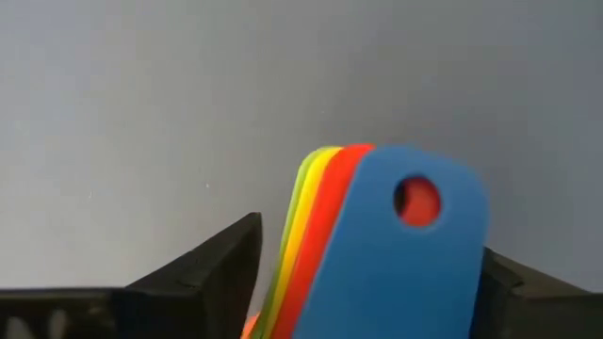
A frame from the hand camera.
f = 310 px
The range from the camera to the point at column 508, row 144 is one hundred twenty-four millimetres.
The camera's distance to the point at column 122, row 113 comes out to one hundred forty-five millimetres.
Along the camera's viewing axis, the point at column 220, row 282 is sixty-seven millimetres out.
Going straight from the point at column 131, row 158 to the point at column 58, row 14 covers seventy-five millimetres.
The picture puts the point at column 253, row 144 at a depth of one hundred thirty-eight millimetres.
